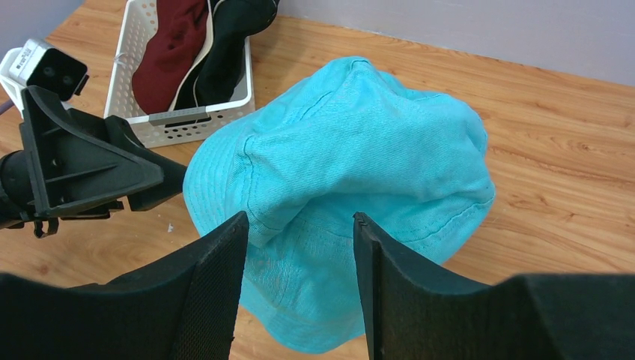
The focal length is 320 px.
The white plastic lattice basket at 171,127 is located 0.395 metres from the end effector's fingertips.
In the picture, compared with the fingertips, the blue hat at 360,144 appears higher.
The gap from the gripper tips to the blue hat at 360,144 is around 0.045 metres.
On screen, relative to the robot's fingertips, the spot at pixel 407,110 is higher.
